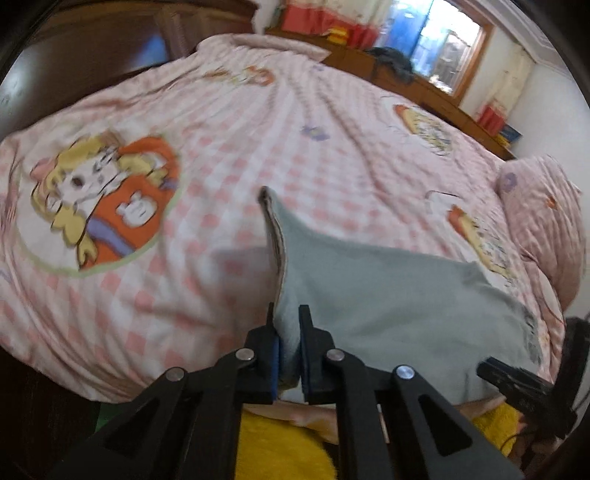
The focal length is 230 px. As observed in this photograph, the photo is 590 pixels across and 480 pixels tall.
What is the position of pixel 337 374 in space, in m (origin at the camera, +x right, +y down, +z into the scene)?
(0.018, 0.044, 0.071)

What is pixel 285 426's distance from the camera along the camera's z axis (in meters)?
0.16

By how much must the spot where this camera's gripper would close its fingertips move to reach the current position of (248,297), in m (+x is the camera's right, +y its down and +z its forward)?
(-0.030, 0.002, 0.047)

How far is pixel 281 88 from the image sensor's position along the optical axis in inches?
20.30

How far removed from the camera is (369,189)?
1.104ft

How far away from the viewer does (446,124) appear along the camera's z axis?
2.418 ft

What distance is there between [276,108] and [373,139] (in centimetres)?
24.2

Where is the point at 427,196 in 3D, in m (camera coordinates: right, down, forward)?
(0.299, -0.118, 0.400)

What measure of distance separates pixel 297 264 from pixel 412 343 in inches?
5.44

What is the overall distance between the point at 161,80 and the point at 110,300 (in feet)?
1.84

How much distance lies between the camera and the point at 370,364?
0.16m

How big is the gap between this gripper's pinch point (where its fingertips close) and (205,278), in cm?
8.0

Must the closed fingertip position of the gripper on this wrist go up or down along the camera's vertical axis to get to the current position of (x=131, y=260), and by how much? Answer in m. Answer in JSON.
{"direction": "up", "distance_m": 0.028}

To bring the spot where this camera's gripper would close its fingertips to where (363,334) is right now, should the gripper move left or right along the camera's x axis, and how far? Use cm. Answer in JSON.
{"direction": "right", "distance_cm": 6.7}

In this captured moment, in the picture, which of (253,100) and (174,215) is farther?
(253,100)

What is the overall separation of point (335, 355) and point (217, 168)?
0.25 meters

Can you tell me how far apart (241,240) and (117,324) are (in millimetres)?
136

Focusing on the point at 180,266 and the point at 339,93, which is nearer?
the point at 180,266

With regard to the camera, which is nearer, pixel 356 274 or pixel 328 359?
pixel 328 359

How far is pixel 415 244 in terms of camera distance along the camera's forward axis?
0.28 metres

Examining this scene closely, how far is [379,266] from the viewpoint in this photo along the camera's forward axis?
0.22 metres

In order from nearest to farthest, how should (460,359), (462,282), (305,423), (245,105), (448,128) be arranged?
(305,423)
(460,359)
(462,282)
(245,105)
(448,128)

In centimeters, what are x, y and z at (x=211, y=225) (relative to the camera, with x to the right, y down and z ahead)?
(-7.1, -2.5, 20.6)

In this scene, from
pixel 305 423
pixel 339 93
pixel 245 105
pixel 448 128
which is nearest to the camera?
pixel 305 423

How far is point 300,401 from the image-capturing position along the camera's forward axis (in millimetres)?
141

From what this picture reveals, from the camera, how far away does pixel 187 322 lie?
0.15m

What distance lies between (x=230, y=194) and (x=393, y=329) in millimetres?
217
